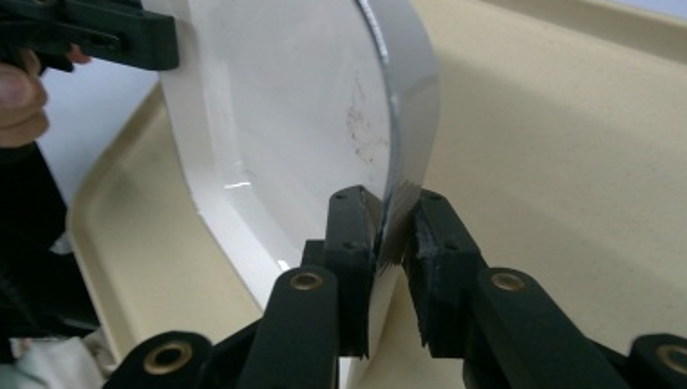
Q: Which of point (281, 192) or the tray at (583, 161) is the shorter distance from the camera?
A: the tray at (583, 161)
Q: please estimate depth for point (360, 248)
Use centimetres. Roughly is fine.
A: 8 cm
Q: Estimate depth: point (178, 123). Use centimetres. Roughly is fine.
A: 20 cm
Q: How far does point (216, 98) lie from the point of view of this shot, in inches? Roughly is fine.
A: 7 in
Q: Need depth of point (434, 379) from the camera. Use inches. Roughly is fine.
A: 6 in
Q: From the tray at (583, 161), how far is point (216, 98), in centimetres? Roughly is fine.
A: 16 cm
